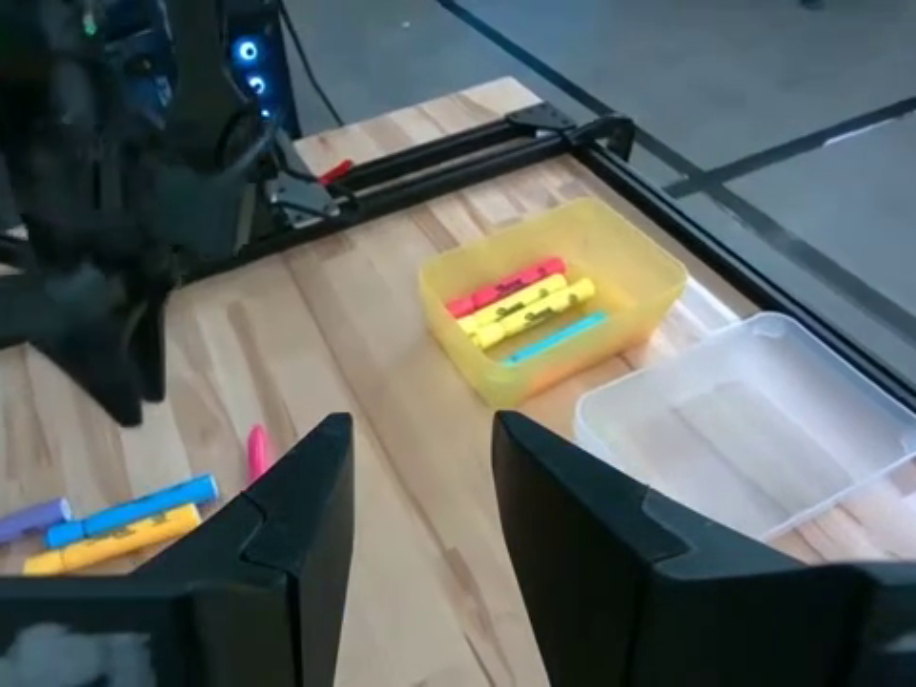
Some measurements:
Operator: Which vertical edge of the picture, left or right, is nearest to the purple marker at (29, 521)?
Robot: Left
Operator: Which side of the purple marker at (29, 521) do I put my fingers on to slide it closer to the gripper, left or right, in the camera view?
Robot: Left
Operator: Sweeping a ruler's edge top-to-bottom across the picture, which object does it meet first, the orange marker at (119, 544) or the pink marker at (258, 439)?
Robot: The pink marker
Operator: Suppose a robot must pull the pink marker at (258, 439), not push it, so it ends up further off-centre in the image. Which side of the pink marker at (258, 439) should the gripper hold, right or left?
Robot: Left
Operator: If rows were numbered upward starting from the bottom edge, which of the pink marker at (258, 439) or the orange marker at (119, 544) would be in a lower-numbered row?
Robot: The orange marker
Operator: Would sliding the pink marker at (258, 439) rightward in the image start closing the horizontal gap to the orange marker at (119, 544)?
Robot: No
